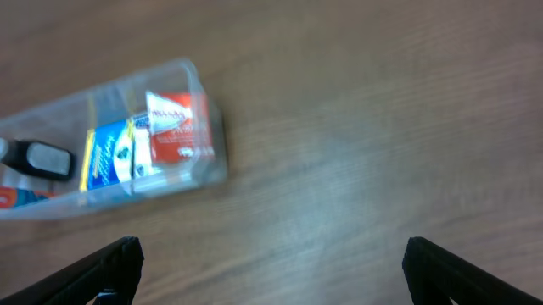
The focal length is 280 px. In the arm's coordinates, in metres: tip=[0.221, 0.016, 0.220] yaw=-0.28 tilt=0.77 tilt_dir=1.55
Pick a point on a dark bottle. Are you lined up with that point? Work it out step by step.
Dark bottle: at (40, 160)
Going straight down, the gripper lands at: (319, 244)
Offset right in the picture ~ -0.382 m
Offset up in the picture ~ 0.108 m
Picture right, in the arm's axes = (cos(yaw), sin(yaw)) = (cos(-0.28), sin(-0.28)) = (0.961, -0.276)
Picture up, in the arm's axes = (-sin(yaw), cos(yaw)) = (0.276, 0.961)
Move = offset right * picture right + offset up * picture up = -0.382 * (0.961, -0.276) + 0.108 * (0.276, 0.961) = (-0.337, 0.209) m
Goal = tip + move = (0.221, 0.016) + (-0.337, 0.209) = (-0.116, 0.225) m
Length of the move = sqrt((-0.337)**2 + 0.209**2) = 0.397 m
Lined up (within 0.02 m)? 0.397 >= 0.02, so no
